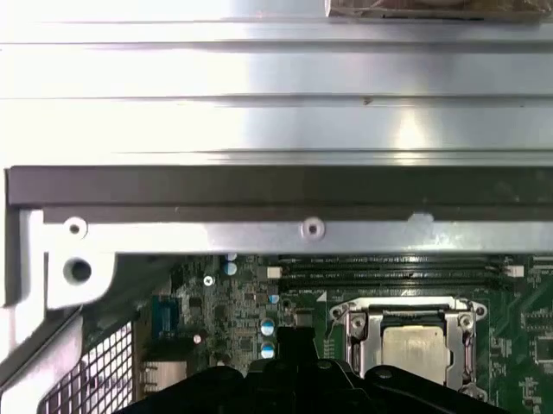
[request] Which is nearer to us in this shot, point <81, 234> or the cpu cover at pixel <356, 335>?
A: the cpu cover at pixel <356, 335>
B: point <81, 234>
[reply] B
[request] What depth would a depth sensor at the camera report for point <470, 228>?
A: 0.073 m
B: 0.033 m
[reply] A
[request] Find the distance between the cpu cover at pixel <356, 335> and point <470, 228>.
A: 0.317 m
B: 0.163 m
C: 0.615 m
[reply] B
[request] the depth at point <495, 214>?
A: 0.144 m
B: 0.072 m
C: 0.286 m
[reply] B
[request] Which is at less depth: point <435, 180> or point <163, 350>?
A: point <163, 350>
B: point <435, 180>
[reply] B
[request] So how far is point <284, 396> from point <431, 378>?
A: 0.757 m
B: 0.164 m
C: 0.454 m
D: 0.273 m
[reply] B
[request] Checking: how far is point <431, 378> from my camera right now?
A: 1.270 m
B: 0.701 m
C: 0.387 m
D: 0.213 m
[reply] D
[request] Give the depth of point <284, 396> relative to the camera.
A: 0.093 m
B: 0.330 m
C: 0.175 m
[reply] A
